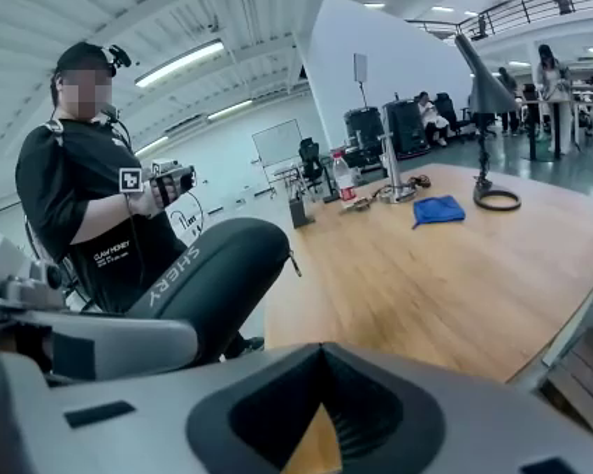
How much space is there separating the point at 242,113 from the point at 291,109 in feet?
3.85

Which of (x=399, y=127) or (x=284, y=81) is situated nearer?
(x=399, y=127)

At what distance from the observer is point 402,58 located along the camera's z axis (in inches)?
127.14

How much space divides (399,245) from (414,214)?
0.18m

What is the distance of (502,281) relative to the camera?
272mm

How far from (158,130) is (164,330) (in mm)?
6135

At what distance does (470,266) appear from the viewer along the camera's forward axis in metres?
0.34

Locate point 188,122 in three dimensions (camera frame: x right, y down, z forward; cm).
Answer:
(-265.9, -276.0, 453.0)

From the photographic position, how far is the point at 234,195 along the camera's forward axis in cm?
500.6

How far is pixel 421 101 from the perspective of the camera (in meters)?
3.40

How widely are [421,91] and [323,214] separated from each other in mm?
4674

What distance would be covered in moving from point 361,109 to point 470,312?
12.019ft

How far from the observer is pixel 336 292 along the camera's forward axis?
43.1 centimetres

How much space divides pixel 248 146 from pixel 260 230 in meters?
5.24

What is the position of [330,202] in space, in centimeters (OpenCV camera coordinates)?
(16.4, -17.0, 100.0)

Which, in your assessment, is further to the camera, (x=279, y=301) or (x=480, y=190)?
(x=480, y=190)

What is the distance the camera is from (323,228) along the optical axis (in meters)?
0.75

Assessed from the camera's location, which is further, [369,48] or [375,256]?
[369,48]

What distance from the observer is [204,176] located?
15.993 feet

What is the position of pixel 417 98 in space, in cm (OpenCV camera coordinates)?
(236.9, -281.3, 339.5)

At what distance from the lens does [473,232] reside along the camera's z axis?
0.42m

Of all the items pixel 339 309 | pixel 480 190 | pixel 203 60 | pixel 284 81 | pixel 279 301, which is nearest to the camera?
pixel 339 309

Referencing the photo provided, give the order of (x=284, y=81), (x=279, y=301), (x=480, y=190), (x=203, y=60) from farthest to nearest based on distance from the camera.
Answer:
(x=284, y=81) → (x=203, y=60) → (x=480, y=190) → (x=279, y=301)
